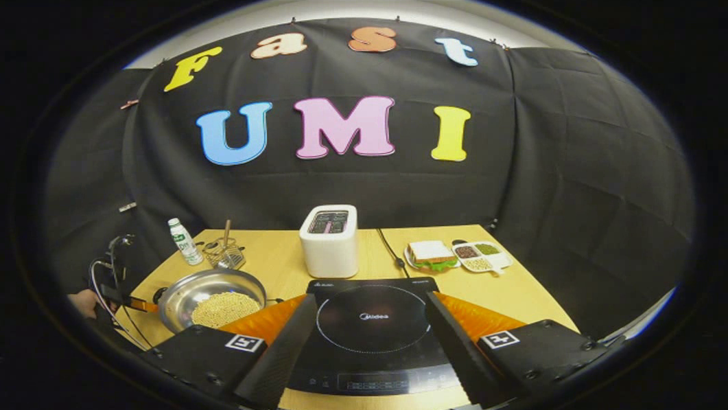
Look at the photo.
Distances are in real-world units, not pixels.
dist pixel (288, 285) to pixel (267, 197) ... 47.0 centimeters
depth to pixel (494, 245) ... 56.7 centimeters
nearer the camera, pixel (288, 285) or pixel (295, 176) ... pixel (288, 285)
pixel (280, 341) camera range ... 6.9 centimeters
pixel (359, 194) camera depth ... 82.5 centimeters
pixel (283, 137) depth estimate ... 70.6 centimeters
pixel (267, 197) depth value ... 80.8 centimeters
